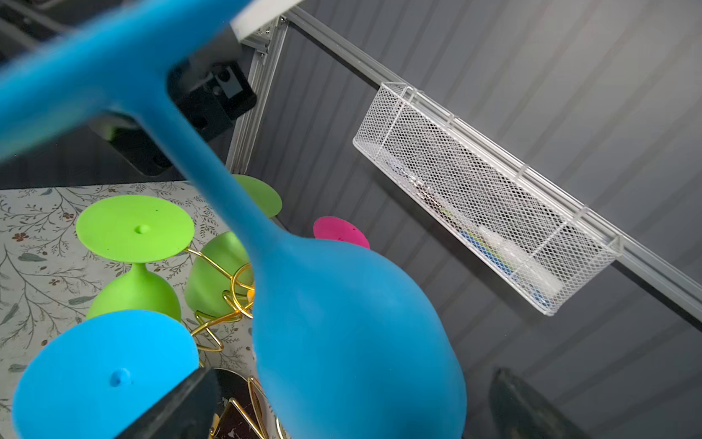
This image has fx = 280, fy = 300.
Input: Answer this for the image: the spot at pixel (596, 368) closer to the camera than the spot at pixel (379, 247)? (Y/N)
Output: Y.
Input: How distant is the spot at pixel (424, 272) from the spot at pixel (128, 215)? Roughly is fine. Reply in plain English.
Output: Around 0.51 m.
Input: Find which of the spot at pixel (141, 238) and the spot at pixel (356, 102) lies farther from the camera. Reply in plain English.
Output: That's the spot at pixel (356, 102).
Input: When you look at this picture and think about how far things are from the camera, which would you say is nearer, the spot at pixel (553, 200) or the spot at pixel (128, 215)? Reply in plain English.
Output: The spot at pixel (128, 215) is nearer.
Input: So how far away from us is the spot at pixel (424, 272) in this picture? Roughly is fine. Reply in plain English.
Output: I'd say 0.60 m.
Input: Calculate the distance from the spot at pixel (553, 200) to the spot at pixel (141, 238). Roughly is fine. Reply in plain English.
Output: Roughly 0.52 m in a straight line.
